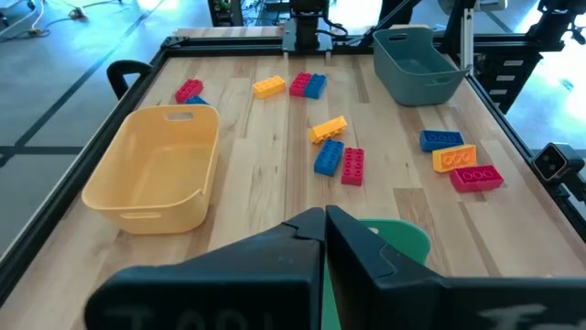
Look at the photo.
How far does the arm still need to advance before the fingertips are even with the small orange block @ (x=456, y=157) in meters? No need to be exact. 0.34 m
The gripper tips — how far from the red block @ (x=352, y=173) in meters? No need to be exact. 0.35 m
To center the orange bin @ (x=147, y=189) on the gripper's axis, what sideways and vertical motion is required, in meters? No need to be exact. left: 0.24 m; down: 0.13 m
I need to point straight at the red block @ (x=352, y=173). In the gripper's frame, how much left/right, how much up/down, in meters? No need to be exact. right: 0.07 m; down: 0.11 m
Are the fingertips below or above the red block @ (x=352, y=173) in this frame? below
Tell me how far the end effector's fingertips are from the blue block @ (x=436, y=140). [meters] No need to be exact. 0.44 m
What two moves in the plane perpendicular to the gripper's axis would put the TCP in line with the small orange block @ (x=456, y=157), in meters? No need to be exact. right: 0.24 m; down: 0.09 m
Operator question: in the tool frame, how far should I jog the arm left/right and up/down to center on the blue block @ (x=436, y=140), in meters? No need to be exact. right: 0.22 m; down: 0.07 m
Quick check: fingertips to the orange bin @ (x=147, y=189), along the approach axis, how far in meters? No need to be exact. 0.32 m
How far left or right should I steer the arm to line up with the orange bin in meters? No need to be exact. left: 0.24 m
